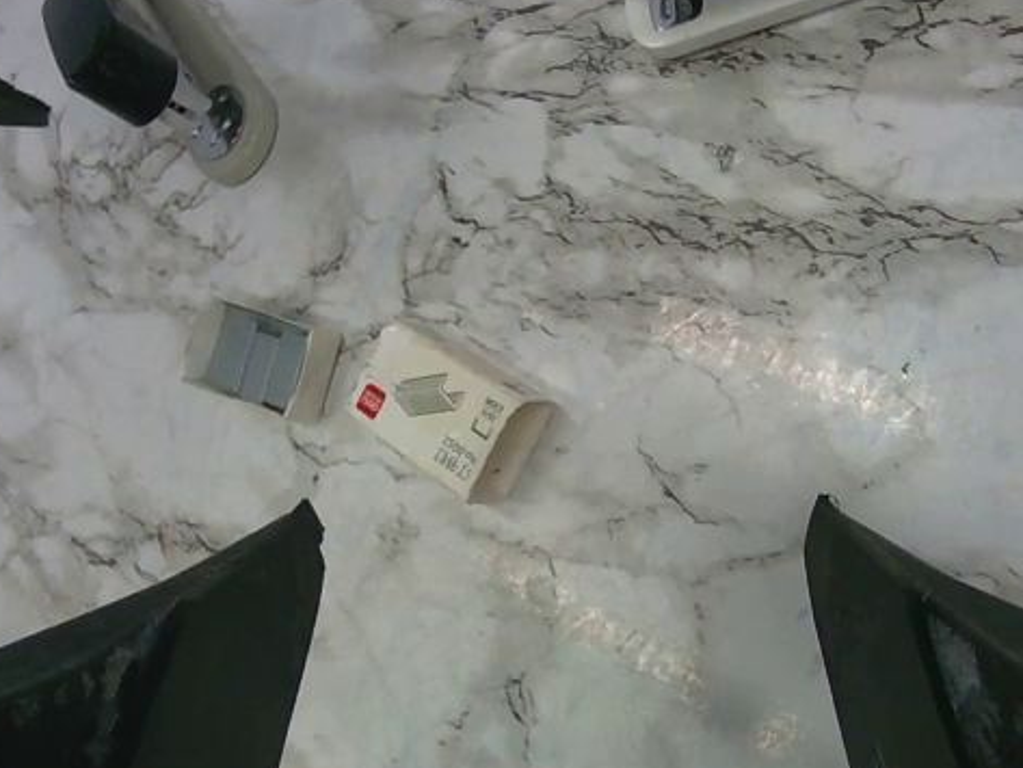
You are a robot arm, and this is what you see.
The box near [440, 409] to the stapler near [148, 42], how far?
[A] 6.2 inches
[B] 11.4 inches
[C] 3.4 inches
A
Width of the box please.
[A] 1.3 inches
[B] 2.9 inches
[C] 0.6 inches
A
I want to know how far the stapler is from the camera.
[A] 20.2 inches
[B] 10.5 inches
B
